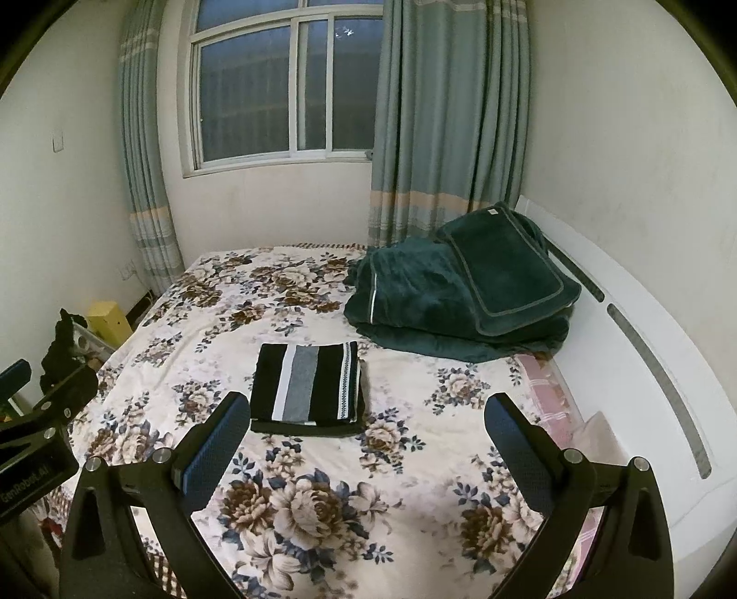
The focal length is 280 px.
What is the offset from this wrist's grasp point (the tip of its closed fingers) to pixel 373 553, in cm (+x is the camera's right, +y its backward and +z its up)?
(2.2, -32.3, -48.7)

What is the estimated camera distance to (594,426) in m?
0.60

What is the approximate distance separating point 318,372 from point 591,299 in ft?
3.11

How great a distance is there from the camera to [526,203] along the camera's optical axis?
1289mm

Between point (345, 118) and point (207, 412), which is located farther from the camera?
point (345, 118)

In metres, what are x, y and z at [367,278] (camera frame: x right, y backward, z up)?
(0.018, -1.070, 0.126)

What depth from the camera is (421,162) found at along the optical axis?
1.41 metres

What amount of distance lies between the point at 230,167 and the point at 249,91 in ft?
1.85

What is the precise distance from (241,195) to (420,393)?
1.64 metres

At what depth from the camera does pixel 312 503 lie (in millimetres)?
547

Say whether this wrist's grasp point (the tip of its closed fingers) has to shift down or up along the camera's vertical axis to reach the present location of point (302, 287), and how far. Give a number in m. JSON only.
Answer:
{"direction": "up", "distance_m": 0.146}

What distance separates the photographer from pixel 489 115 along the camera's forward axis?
116.5 centimetres

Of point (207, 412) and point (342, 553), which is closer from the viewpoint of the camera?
point (342, 553)

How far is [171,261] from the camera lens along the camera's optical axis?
1.82 meters

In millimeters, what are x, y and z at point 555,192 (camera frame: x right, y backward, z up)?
(892, -1012, 553)

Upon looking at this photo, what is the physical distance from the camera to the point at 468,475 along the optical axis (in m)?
0.61

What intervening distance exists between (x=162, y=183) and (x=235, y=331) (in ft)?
5.02

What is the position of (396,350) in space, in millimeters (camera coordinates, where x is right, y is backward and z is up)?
(115, -955, -132)

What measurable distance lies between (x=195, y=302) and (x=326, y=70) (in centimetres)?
152.0

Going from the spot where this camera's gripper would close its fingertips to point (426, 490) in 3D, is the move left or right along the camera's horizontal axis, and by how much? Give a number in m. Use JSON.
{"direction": "right", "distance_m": 0.153}

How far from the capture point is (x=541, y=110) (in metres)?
0.99

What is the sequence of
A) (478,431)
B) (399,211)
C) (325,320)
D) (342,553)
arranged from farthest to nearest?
(399,211) → (325,320) → (478,431) → (342,553)

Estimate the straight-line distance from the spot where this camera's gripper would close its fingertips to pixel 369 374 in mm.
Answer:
760

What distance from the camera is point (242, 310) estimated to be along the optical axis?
1.11m

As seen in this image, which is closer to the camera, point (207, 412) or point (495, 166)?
point (207, 412)

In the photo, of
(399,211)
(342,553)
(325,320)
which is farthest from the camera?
(399,211)

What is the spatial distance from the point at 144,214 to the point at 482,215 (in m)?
2.21
